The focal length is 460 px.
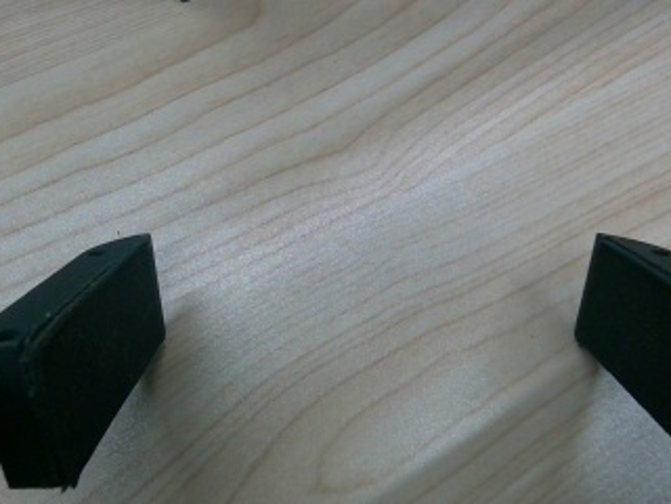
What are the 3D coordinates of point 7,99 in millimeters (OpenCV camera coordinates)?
(-86, -40, 117)

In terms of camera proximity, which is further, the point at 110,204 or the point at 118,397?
the point at 110,204

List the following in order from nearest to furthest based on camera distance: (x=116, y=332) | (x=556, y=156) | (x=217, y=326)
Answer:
(x=116, y=332)
(x=217, y=326)
(x=556, y=156)

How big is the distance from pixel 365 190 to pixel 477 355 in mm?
45

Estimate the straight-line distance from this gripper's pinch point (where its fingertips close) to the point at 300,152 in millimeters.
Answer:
36

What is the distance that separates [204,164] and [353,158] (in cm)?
3.7

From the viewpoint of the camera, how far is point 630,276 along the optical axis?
0.075 m

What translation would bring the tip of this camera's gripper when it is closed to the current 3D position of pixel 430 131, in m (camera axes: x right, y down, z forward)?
(0.015, -0.038, 0.005)

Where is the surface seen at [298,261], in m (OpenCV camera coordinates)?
(-0.008, 0.002, 0.102)

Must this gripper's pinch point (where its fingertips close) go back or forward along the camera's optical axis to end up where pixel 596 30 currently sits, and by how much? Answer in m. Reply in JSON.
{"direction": "forward", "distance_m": 0.024}

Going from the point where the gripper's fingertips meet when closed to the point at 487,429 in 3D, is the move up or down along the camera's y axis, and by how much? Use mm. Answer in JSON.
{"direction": "down", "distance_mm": 28}

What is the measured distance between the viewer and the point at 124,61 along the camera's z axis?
0.123 metres

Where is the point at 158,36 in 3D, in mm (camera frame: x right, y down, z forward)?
(-50, -61, 127)

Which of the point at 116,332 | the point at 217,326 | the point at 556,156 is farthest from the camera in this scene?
the point at 556,156

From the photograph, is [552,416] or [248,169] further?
[248,169]

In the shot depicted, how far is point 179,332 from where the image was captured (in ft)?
0.309

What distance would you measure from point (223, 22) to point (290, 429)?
11.2 cm

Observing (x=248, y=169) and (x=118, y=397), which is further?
(x=248, y=169)

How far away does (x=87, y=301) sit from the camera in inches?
2.49

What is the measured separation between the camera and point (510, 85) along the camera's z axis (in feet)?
0.413

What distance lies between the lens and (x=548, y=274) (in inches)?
4.06

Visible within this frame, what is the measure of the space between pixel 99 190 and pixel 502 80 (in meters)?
0.109

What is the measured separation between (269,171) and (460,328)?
0.058 m

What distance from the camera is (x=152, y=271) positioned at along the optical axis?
8.1cm

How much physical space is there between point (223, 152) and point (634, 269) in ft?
0.296

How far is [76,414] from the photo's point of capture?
0.061 metres

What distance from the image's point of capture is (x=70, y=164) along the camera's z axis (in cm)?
11.0
